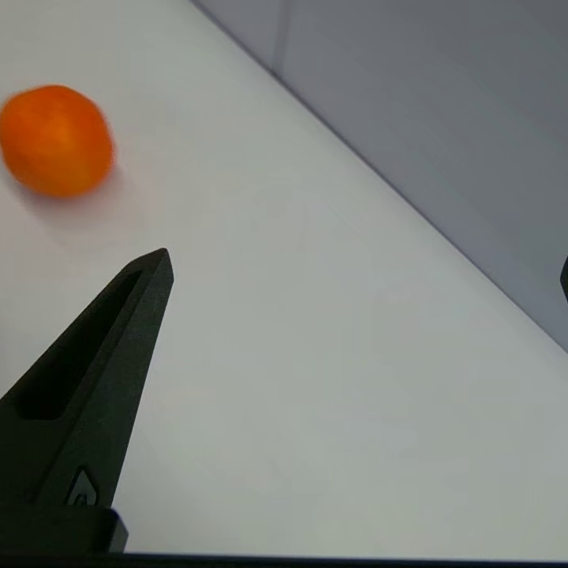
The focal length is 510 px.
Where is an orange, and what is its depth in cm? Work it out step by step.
Location: (56, 140)
Opposite edges: (35, 88), (74, 197)
Size in pixels = √((74 − 35)² + (197 − 88)²) = 116 px
Actual size ≈ 7.8 cm
Depth = focal length × actual size ÷ size in pixels = 510 × 7.8 ÷ 116 = 34.3 cm
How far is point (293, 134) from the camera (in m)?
0.481
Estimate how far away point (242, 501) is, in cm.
32.2
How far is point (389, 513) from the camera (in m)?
0.335
